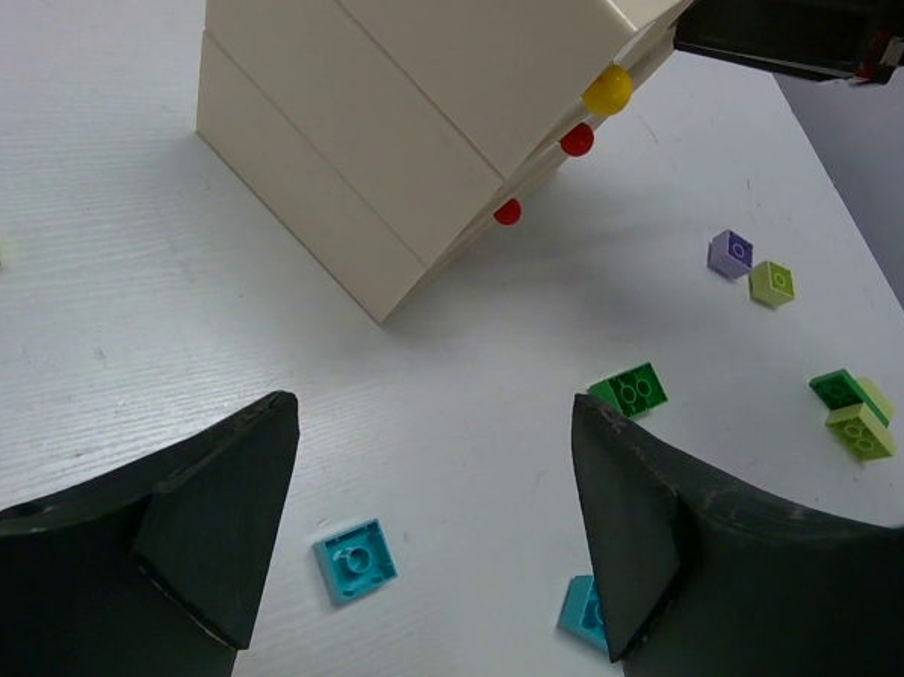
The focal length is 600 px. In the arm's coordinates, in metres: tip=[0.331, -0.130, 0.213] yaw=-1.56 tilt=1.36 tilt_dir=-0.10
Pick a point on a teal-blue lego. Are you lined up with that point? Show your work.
Teal-blue lego: at (354, 559)
Where the gripper would land, going straight down: (280, 521)
Error right in the image ≈ 0.039 m
Error up in the image ≈ -0.017 m
Image right, in the arm's axes = (cos(yaw), sin(yaw)) = (cos(-1.56), sin(-1.56)) = (0.011, -1.000)
Image up, in the arm's axes = (-sin(yaw), cos(yaw)) = (1.000, 0.011)
Move = error right · image right + error up · image up = 0.039 · (0.011, -1.000) + (-0.017) · (1.000, 0.011) = (-0.017, -0.039) m
Goal = tip + move = (0.331, -0.130) + (-0.017, -0.039) = (0.314, -0.169) m
Distance to move = √((-0.017)² + (-0.039)²) = 0.043 m
Lined up (within 0.02 m)? 0.043 ≥ 0.02, so no
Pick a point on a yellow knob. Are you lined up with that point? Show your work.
Yellow knob: at (606, 95)
Where the gripper would land, going straight down: (280, 521)
Error right in the image ≈ 0.061 m
Error up in the image ≈ 0.125 m
Image right, in the arm's axes = (cos(yaw), sin(yaw)) = (cos(-1.56), sin(-1.56)) = (0.011, -1.000)
Image up, in the arm's axes = (-sin(yaw), cos(yaw)) = (1.000, 0.011)
Move = error right · image right + error up · image up = 0.061 · (0.011, -1.000) + 0.125 · (1.000, 0.011) = (0.126, -0.060) m
Goal = tip + move = (0.331, -0.130) + (0.126, -0.060) = (0.457, -0.190) m
Distance to move = √(0.126² + (-0.060)²) = 0.140 m
Lined up (within 0.02 m)? 0.140 ≥ 0.02, so no
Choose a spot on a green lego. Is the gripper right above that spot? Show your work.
Green lego: at (634, 390)
Where the gripper would land, going straight down: (280, 521)
Error right in the image ≈ 0.229 m
Error up in the image ≈ 0.103 m
Image right, in the arm's axes = (cos(yaw), sin(yaw)) = (cos(-1.56), sin(-1.56)) = (0.011, -1.000)
Image up, in the arm's axes = (-sin(yaw), cos(yaw)) = (1.000, 0.011)
Move = error right · image right + error up · image up = 0.229 · (0.011, -1.000) + 0.103 · (1.000, 0.011) = (0.106, -0.228) m
Goal = tip + move = (0.331, -0.130) + (0.106, -0.228) = (0.437, -0.358) m
Distance to move = √(0.106² + (-0.228)²) = 0.251 m
Lined up (within 0.02 m)? 0.251 ≥ 0.02, so no
